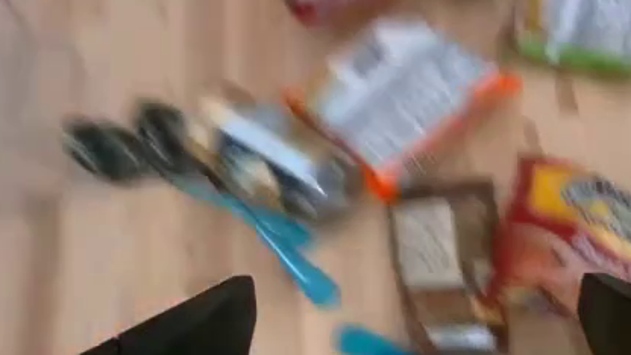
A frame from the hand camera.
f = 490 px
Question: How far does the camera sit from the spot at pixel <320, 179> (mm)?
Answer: The depth is 307 millimeters.

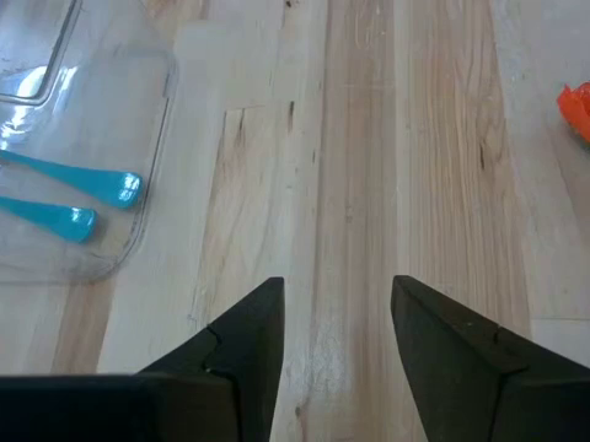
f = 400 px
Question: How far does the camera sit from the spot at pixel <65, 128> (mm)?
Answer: The depth is 248 millimeters.

